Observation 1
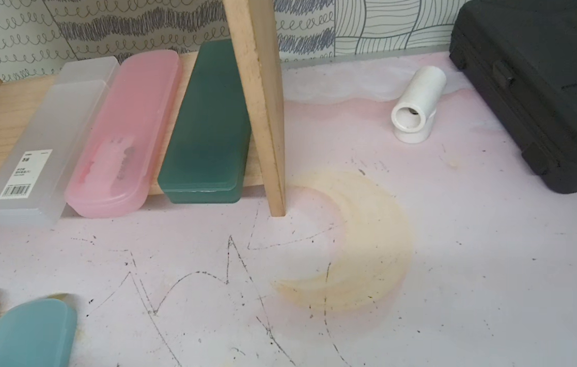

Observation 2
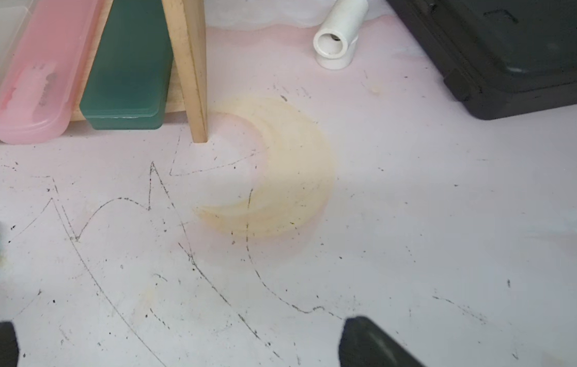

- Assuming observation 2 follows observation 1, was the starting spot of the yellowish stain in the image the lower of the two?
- yes
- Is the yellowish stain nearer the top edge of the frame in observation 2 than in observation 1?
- yes
